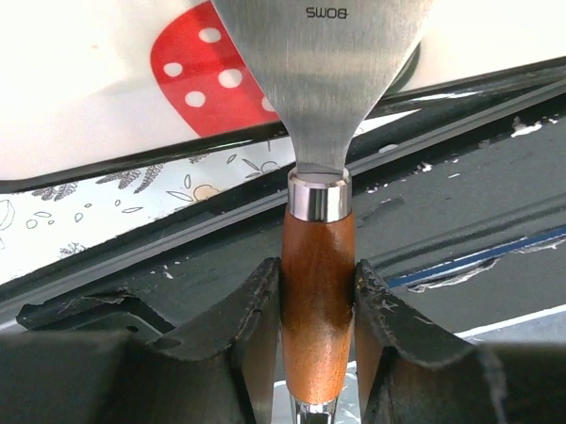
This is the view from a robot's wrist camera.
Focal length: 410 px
Q: The spot at pixel (387,275) — depth in centimetres? Reply in plain English.
A: In camera coordinates, the spot at pixel (387,275) has a depth of 19.7 centimetres.
Q: Estimate the distance from the camera to the spot at pixel (225,80). In centimetres, please. Reply in plain English.
A: From the lens, the spot at pixel (225,80) is about 13.2 centimetres away.
Q: How far is the spot at pixel (474,64) from me, looking through this camera in centimetres? Reply in plain English.
A: Seen from the camera, the spot at pixel (474,64) lies at a depth of 12.6 centimetres.
Q: What depth does the camera see the spot at pixel (422,118) at in centimetres? Reply in plain English.
A: Judging by eye, the spot at pixel (422,118) is 14.2 centimetres from the camera.
Q: Is the camera more than 9 centimetres away from the spot at pixel (156,67)? Answer yes or no.
A: Yes.
Q: Compute the depth of the spot at pixel (266,81) in camera coordinates. In centimetres, please. Reply in plain English.
A: Relative to the camera, the spot at pixel (266,81) sits at a depth of 11.1 centimetres.
